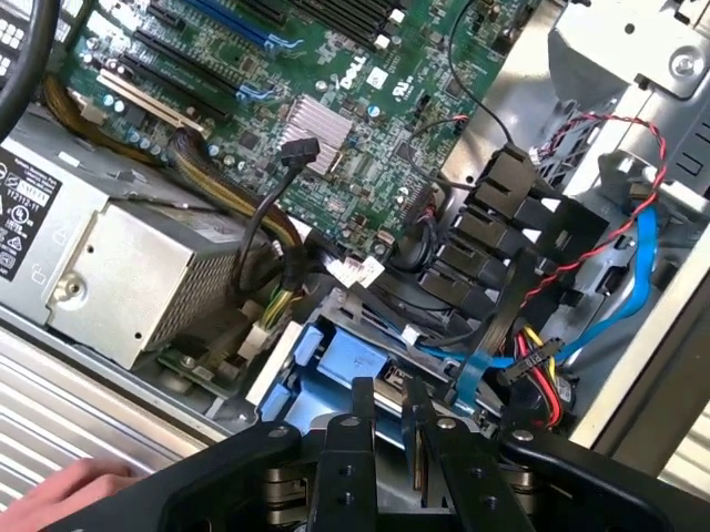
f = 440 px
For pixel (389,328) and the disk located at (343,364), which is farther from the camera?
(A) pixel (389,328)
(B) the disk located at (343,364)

A

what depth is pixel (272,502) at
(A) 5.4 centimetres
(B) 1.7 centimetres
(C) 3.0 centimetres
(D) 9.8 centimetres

D

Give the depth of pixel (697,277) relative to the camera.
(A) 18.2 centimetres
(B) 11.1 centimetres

A

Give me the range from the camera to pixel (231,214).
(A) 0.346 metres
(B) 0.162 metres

A

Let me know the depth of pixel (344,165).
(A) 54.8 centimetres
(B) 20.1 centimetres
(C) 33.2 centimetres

C

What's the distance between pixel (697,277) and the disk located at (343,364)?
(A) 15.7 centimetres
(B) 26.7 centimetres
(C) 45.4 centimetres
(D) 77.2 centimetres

A

